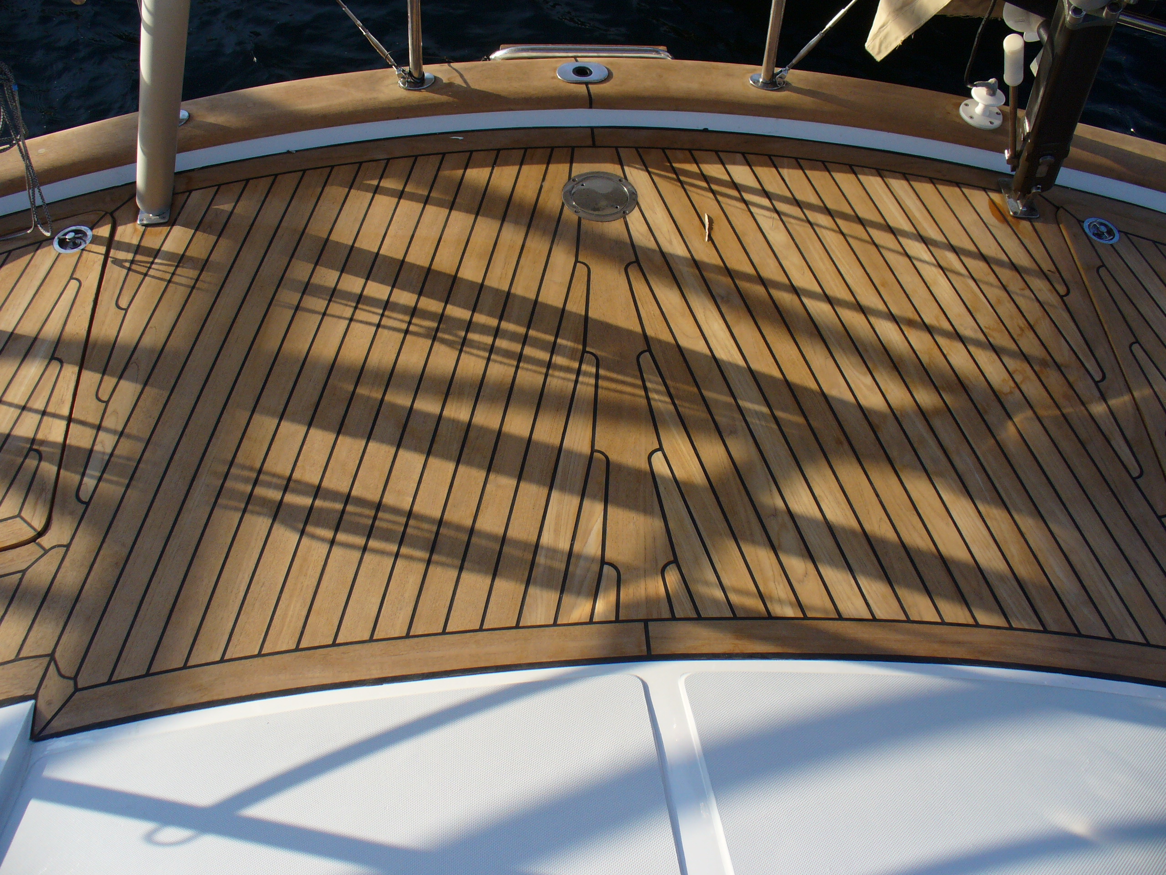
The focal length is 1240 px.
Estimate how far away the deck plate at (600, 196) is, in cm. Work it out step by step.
Edge pixels: (562, 196), (638, 196)
Actual size ≈ 14.4 cm
Size in the image = 638 - 562 = 76 px
Distance from the camera = focal length · actual size / size in the image = 1240 · 14.4 / 76 = 234.9 cm
